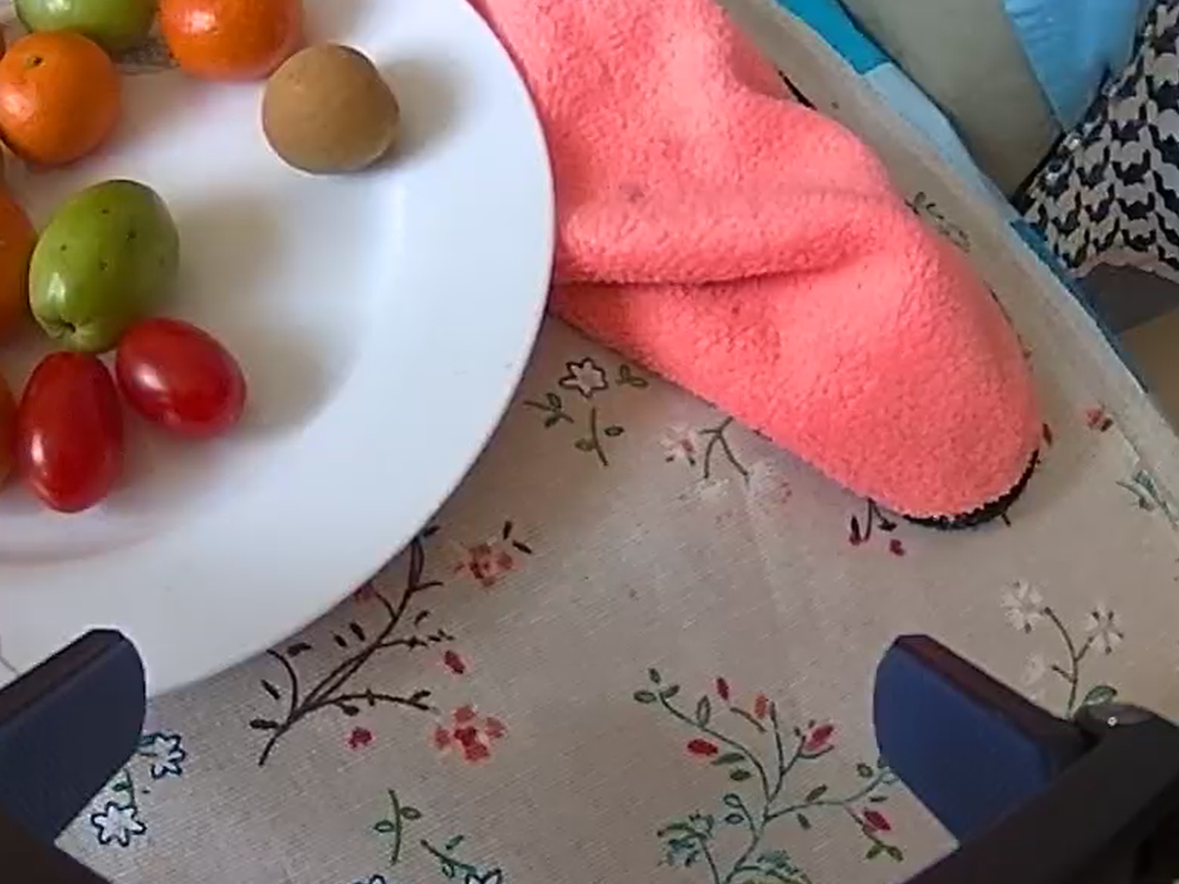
### Not the length, the width: how wide is the green fruit located at (103, 263) (cm)?
About 3.3 cm

### How far away from the viewer does the floral cloth sit (cm)?
About 20.3 cm

